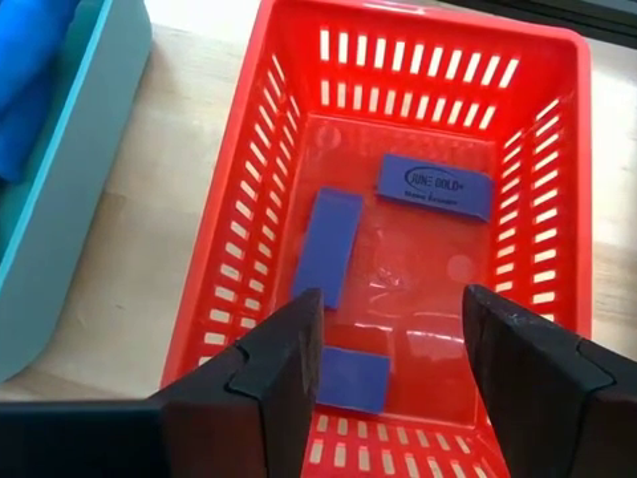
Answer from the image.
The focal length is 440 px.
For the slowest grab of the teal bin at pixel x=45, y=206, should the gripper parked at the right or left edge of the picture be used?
Right.
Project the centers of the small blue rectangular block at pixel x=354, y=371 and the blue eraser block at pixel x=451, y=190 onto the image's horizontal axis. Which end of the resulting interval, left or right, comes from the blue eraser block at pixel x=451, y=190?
Right.
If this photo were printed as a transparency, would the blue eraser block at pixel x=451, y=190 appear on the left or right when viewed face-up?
Right.
